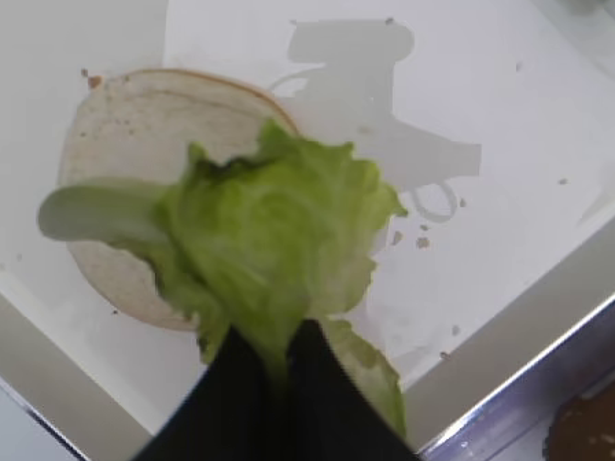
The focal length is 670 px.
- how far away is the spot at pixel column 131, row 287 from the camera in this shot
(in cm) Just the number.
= 23.4
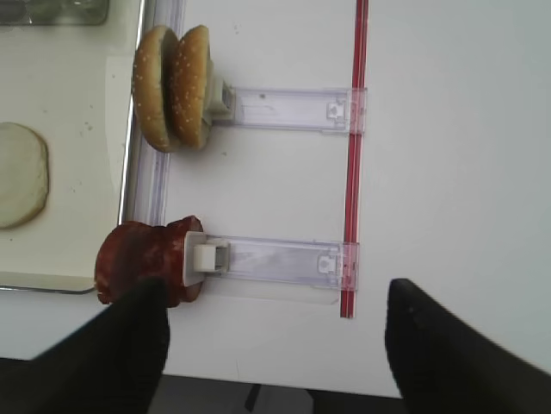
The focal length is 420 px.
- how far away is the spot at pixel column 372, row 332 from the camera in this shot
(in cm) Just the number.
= 33.2
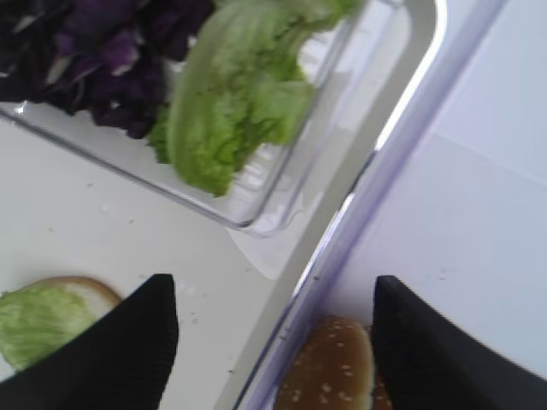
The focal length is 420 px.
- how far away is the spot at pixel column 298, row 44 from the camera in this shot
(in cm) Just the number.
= 20.9
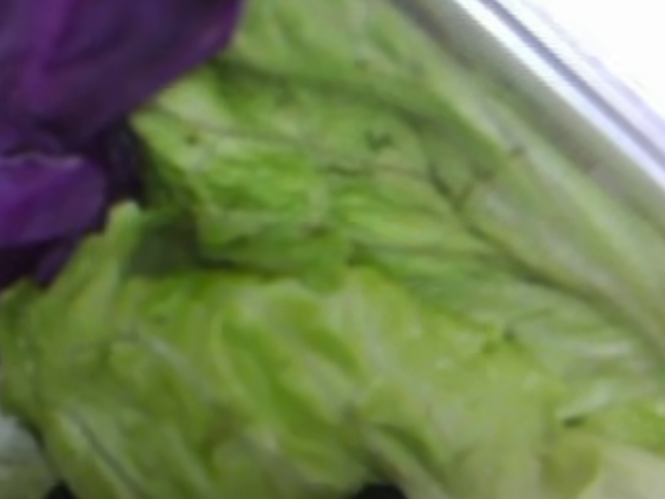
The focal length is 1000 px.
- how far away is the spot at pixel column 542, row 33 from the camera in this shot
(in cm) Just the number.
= 9.2
